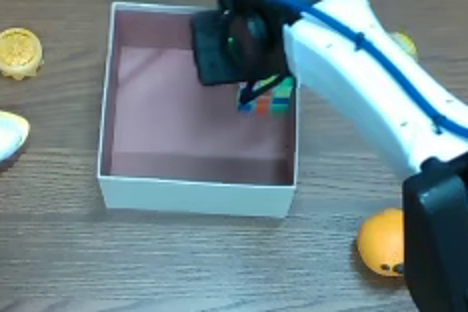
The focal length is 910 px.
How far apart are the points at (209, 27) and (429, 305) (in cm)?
37.2
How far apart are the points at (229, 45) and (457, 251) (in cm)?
35.0
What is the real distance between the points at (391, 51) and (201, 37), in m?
0.268
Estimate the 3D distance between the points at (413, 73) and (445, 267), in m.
0.137
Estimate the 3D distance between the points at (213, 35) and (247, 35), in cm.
16.2
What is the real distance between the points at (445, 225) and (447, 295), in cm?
4.9
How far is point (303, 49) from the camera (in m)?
0.653
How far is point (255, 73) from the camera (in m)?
0.858
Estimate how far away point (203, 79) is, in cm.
84.6
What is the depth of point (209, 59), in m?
0.848
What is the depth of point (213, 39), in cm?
84.9
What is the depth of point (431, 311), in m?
0.593
